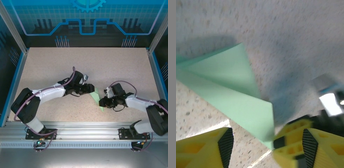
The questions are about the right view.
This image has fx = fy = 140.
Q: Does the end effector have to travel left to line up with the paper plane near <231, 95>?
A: Yes.
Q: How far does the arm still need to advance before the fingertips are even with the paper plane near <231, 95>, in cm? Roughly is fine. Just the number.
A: 8
